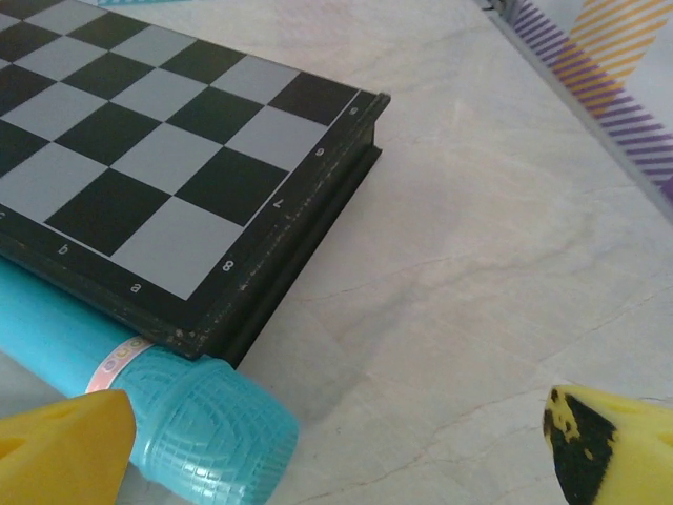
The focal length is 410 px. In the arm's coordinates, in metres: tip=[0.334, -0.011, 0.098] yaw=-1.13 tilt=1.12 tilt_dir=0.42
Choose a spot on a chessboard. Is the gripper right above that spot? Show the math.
Chessboard: at (179, 168)
Where the gripper would land: (330, 479)
Error right in the picture ≈ -0.074 m
Error up in the picture ≈ 0.128 m
Picture right, in the arm's axes = (cos(yaw), sin(yaw)) = (cos(-1.13), sin(-1.13)) = (0.427, -0.904)
Picture up, in the arm's axes = (-sin(yaw), cos(yaw)) = (0.904, 0.427)
Move = error right · picture right + error up · picture up = -0.074 · (0.427, -0.904) + 0.128 · (0.904, 0.427) = (0.084, 0.122) m
New position = tip + move = (0.334, -0.011) + (0.084, 0.122) = (0.418, 0.111) m
Length of the move = √(0.084² + 0.122²) = 0.148 m
Lined up (within 0.02 m)? 0.148 ≥ 0.02, so no
